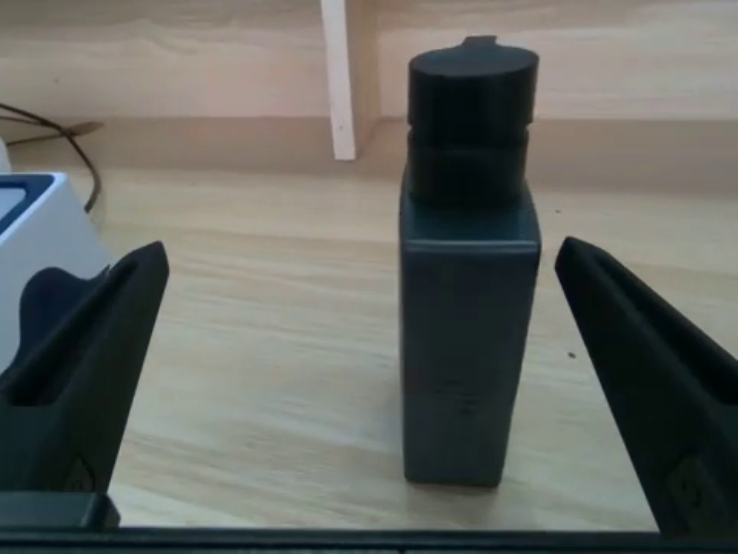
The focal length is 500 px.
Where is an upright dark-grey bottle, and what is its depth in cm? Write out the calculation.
Position in the image: (469, 308)
Endpoints: (400, 261), (538, 261)
Span in pixels = 538 - 400 = 138 px
True span ≈ 3.1 cm
Distance from the camera = focal length · true span / span in pixels = 500 · 3.1 / 138 = 11.2 cm
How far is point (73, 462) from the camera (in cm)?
7.6
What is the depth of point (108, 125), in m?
0.573
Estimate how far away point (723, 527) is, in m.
0.069
